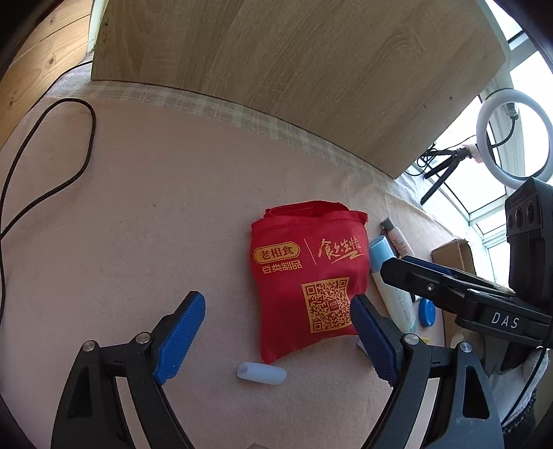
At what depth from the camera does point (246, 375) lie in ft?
0.38

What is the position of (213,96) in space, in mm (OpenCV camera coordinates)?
(-81, -174, 217)

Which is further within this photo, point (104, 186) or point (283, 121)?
point (283, 121)

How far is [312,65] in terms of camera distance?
19.2 centimetres

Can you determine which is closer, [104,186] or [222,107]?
[104,186]

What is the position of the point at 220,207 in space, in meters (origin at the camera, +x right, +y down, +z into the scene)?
(-0.047, -0.023, 0.170)

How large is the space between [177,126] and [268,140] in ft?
0.34

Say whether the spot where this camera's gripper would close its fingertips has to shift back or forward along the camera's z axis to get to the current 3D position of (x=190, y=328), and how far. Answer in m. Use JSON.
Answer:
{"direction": "back", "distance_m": 0.042}

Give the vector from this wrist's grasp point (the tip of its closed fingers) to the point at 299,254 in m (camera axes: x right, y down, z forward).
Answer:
(0.015, -0.022, 0.010)

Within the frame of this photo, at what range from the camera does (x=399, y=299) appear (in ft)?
0.67

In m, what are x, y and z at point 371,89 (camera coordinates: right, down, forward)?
(0.128, -0.198, 0.218)

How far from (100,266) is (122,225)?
0.115ft

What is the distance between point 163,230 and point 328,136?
0.26m

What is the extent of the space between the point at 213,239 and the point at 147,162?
0.09 m

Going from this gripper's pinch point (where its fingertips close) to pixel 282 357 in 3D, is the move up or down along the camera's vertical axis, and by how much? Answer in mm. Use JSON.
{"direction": "down", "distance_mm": 61}

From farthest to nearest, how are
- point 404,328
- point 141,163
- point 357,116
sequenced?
point 357,116
point 404,328
point 141,163

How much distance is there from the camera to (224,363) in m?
0.12

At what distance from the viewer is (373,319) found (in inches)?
3.25

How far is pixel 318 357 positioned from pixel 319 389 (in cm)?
3.1

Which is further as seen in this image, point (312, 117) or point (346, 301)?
point (312, 117)

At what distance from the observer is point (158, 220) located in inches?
5.53

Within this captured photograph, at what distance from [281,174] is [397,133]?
0.743 feet

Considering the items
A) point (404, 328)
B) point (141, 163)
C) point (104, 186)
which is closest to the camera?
point (104, 186)

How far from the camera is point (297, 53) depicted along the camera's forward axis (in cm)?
17.8

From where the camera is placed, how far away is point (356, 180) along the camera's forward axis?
286mm

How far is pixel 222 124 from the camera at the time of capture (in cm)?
20.5

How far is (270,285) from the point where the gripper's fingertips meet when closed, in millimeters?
7
